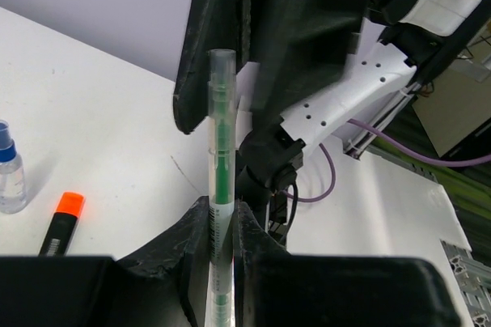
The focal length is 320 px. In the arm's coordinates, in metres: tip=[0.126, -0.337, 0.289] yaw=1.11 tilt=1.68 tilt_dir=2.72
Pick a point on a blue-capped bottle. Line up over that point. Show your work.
Blue-capped bottle: pixel (5, 168)
Where the gripper would land: (221, 207)
Gap right in the picture: about -0.173 m
Gap up in the picture: about 0.137 m
Picture right, in the arm's axes = (cos(yaw), sin(yaw)) = (cos(1.11), sin(1.11)) = (0.445, 0.896)
Picture up, in the arm's axes = (-sin(yaw), cos(yaw)) = (-0.896, 0.445)
Move = gap right * picture right + gap up * picture up = -0.173 * (0.445, 0.896) + 0.137 * (-0.896, 0.445) = (-0.200, -0.094) m
Goal = tip + move = (0.126, -0.337) + (-0.200, -0.094) = (-0.074, -0.431) m
Length of the move = sqrt((-0.200)^2 + (-0.094)^2) = 0.221 m
Lined up already (within 0.02 m)? 0.221 >= 0.02, so no
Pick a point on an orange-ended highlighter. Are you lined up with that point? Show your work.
Orange-ended highlighter: pixel (62, 225)
Where the gripper would land: (221, 207)
Gap right in the picture: about -0.113 m
Gap up in the picture: about 0.130 m (measured parallel to the ground, though from here the point appears below the landing spot)
Picture right, in the arm's axes = (cos(yaw), sin(yaw)) = (cos(1.11), sin(1.11)) = (0.445, 0.896)
Picture up, in the arm's axes = (-sin(yaw), cos(yaw)) = (-0.896, 0.445)
Move = gap right * picture right + gap up * picture up = -0.113 * (0.445, 0.896) + 0.130 * (-0.896, 0.445) = (-0.167, -0.043) m
Goal = tip + move = (0.126, -0.337) + (-0.167, -0.043) = (-0.041, -0.380) m
Length of the move = sqrt((-0.167)^2 + (-0.043)^2) = 0.172 m
Lined up (within 0.02 m)? 0.172 >= 0.02, so no
